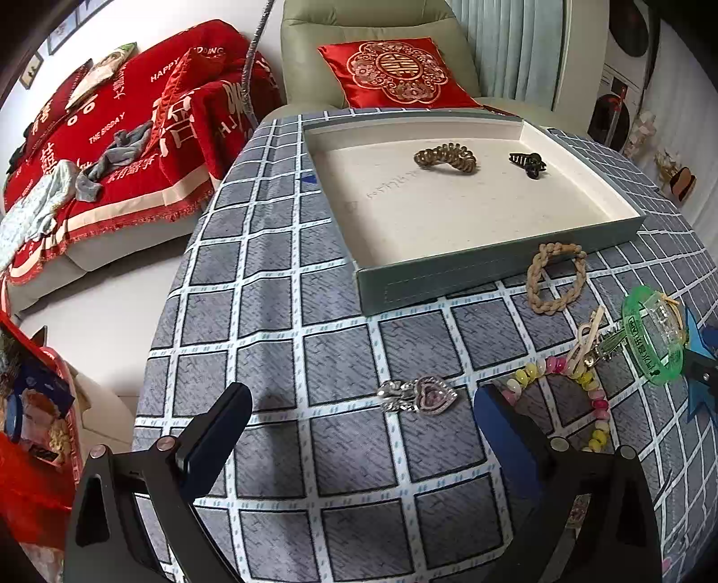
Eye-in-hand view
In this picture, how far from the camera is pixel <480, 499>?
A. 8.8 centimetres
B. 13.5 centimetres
A
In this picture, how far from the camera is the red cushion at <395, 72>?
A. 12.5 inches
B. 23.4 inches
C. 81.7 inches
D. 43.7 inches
B
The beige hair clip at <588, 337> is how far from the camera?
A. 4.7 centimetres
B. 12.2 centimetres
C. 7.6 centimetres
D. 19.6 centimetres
B
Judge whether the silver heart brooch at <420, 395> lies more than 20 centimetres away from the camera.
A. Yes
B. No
B
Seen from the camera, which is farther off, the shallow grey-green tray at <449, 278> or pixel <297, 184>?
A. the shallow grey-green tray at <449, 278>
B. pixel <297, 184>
B
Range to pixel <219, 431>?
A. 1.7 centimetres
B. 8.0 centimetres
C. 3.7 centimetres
B
